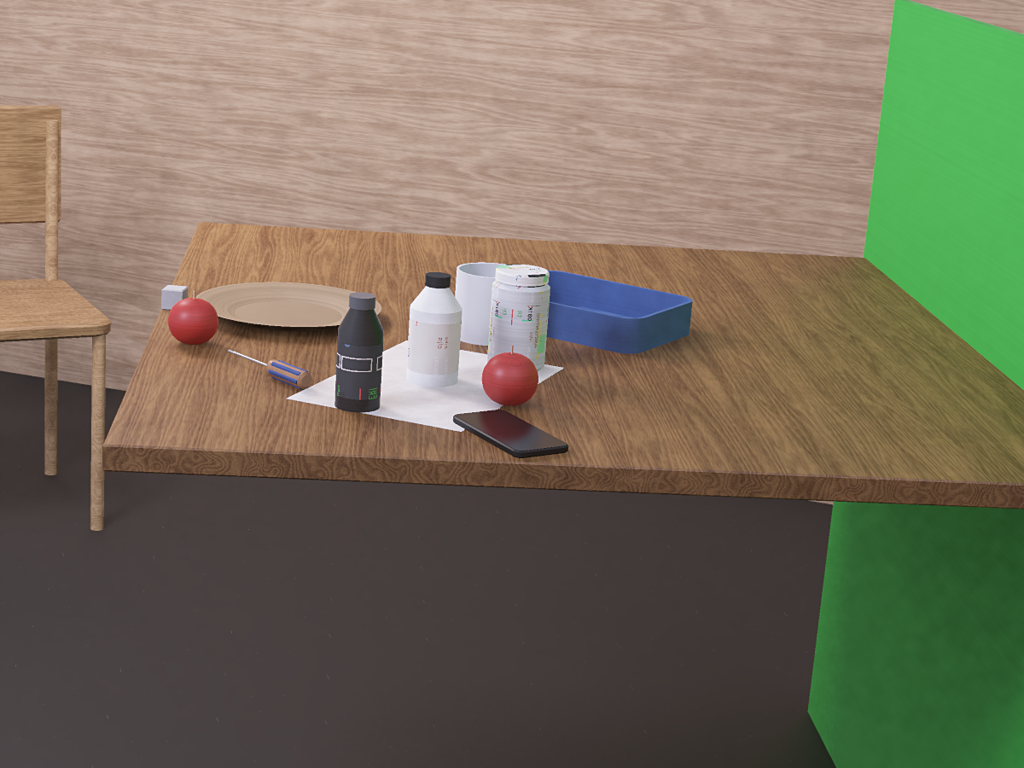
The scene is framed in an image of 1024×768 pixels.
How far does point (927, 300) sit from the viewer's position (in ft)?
9.317

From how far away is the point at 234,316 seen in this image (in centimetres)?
248.3

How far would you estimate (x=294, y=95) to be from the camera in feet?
15.476

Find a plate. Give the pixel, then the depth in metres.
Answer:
[282, 305], 2.567 metres

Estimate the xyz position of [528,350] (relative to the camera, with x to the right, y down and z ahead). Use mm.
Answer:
(20, -41, 2315)

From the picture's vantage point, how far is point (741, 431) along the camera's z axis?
2.158 m

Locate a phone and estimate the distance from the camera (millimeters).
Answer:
[510,433], 2058 millimeters

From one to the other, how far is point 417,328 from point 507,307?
129mm

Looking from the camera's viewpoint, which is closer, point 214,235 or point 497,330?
point 497,330

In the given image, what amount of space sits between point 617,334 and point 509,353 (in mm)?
311

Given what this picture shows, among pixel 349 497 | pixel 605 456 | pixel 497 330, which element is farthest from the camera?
pixel 349 497

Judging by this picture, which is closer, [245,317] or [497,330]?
[497,330]

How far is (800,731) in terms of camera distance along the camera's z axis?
334.6 centimetres

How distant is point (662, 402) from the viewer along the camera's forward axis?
2251 millimetres

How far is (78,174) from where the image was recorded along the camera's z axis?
16.240ft

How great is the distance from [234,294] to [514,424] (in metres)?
0.633

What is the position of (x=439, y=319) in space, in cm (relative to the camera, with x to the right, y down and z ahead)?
(-8.6, -7.6, 222.1)

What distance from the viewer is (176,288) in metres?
2.516

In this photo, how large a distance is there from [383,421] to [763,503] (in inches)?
100.65
